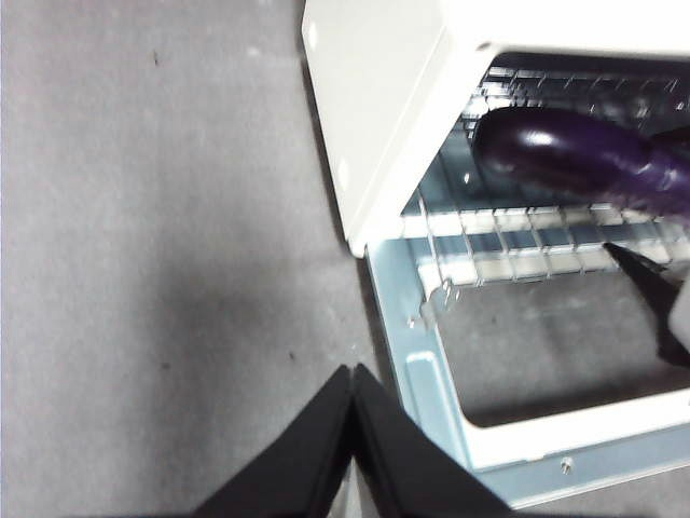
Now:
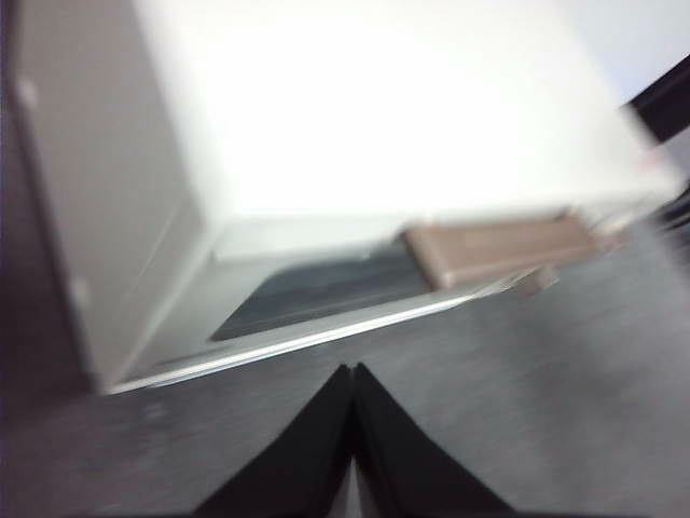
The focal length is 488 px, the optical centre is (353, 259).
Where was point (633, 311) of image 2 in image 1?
out of view
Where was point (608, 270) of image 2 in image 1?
out of view
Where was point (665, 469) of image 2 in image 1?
out of view
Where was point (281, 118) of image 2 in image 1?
out of view
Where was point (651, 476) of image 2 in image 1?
out of view
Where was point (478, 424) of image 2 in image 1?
out of view
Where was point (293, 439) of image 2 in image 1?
on the gripper
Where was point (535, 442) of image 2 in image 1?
out of view
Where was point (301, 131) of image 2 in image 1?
out of view
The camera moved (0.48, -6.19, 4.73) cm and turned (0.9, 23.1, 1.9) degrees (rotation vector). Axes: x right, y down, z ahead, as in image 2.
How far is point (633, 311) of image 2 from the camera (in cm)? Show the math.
Same point in image 1: out of view, so can't triangulate
Depth ≈ 65.2 cm
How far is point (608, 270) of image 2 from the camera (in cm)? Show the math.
Same point in image 1: out of view, so can't triangulate
Depth ≈ 67.1 cm
